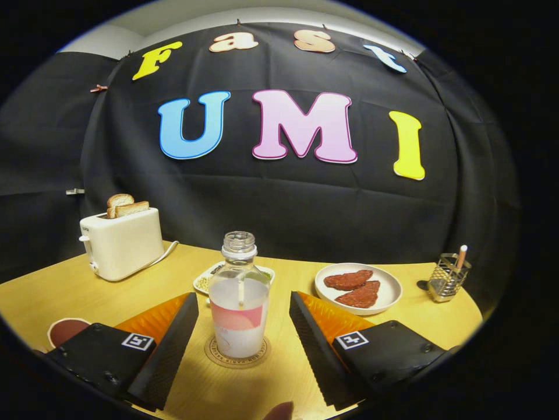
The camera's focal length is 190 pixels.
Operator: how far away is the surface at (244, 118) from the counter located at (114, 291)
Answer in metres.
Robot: roughly 0.682 m
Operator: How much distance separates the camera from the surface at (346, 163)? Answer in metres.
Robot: roughly 0.556 m
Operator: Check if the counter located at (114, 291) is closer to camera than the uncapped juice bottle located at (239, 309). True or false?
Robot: false
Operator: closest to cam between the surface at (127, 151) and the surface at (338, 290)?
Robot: the surface at (338, 290)
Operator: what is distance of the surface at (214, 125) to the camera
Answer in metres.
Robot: roughly 0.568 m
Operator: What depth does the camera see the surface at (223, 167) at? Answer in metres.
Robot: roughly 0.591 m
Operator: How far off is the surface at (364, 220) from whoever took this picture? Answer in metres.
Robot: roughly 0.579 m
